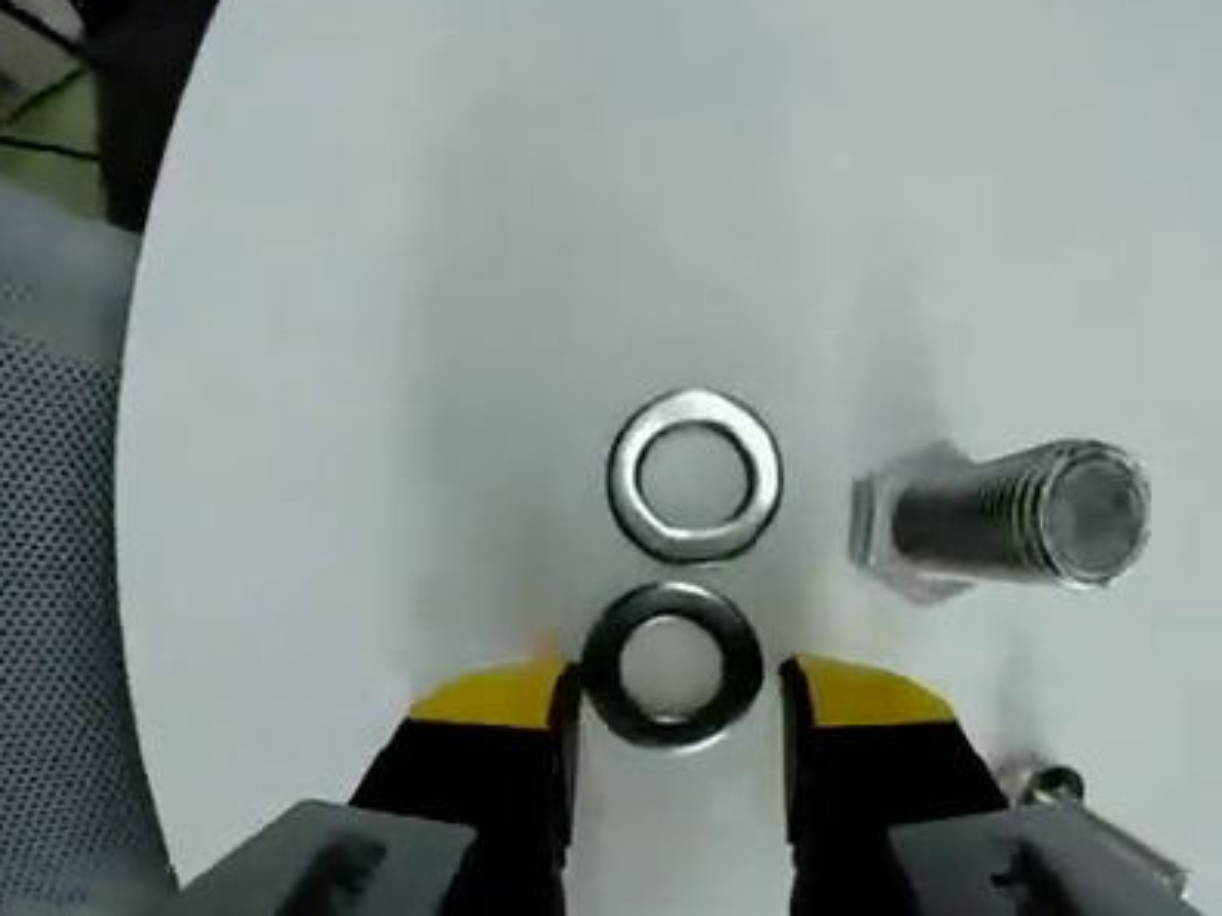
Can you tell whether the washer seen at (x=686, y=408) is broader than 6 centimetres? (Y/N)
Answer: N
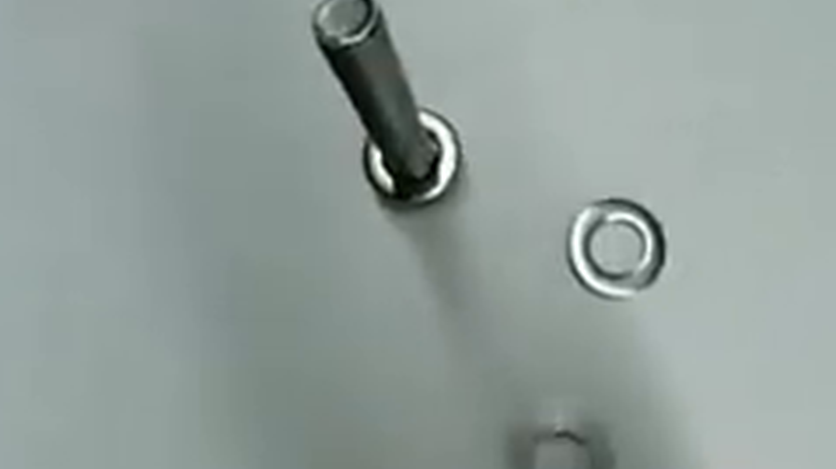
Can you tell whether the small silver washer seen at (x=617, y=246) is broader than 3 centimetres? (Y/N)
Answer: N
